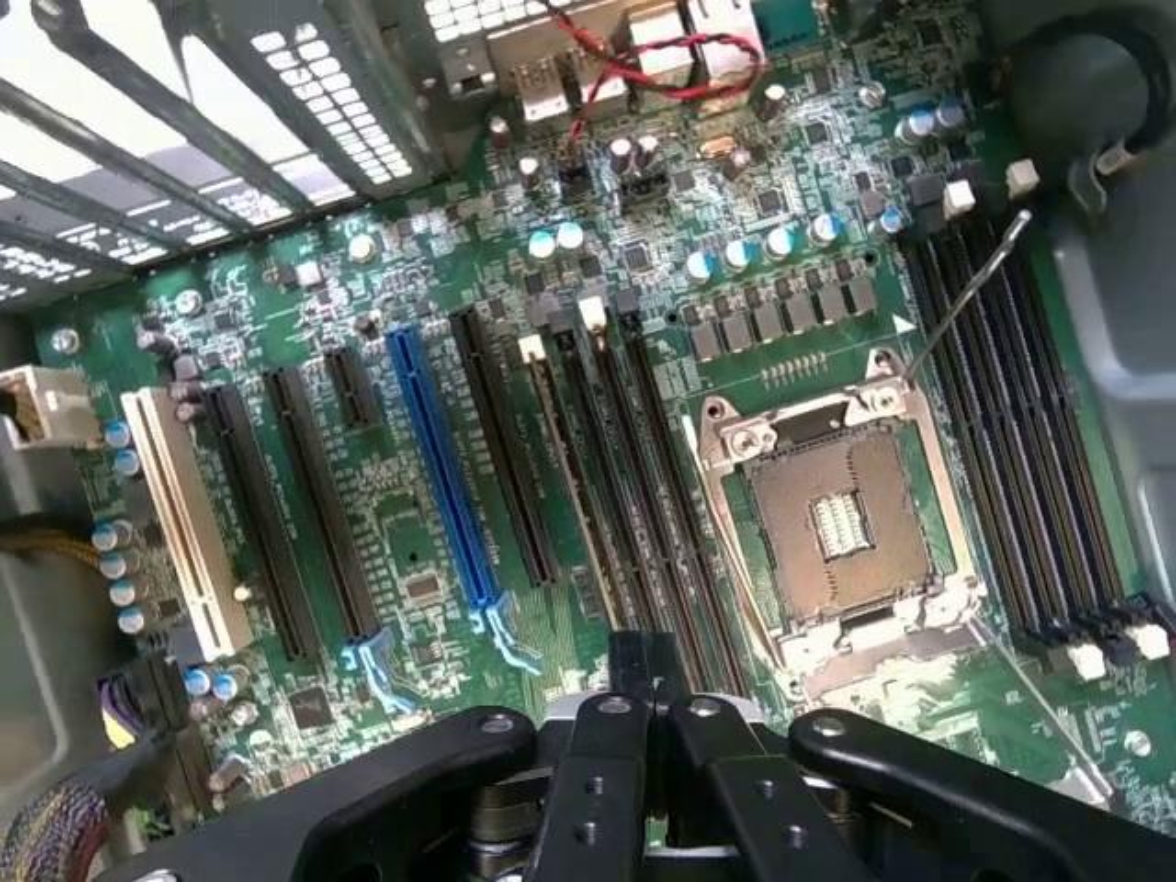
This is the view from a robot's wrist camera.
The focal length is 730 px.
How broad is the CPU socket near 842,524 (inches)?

3.0 inches.

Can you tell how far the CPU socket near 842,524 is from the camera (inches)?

9.2 inches.

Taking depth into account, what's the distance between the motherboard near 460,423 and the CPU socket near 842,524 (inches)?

5.0 inches.

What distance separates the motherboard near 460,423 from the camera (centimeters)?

23.4 centimeters.

